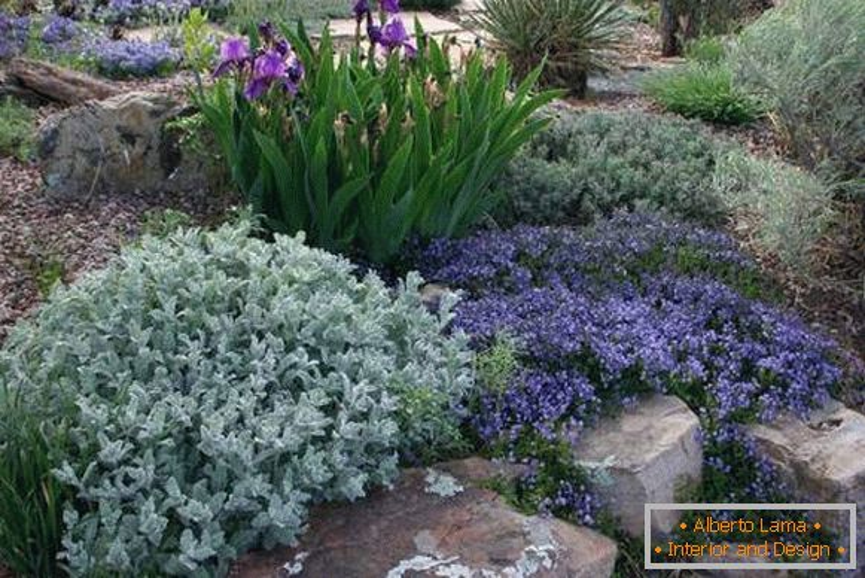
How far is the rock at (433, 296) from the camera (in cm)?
375.4
